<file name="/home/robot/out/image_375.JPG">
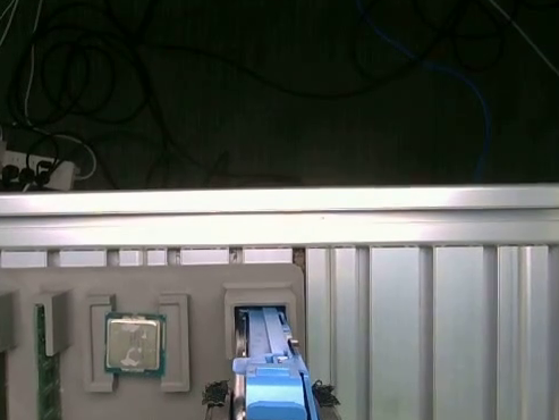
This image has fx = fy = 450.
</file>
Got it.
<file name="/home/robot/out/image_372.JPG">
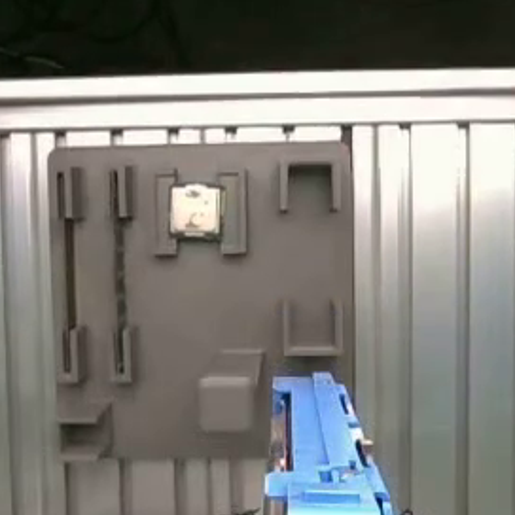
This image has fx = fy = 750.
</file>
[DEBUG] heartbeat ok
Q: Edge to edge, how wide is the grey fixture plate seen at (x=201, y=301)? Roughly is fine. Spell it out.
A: Eight inches.
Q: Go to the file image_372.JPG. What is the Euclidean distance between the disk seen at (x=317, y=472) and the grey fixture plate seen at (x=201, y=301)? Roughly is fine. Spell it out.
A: Fourteen inches.
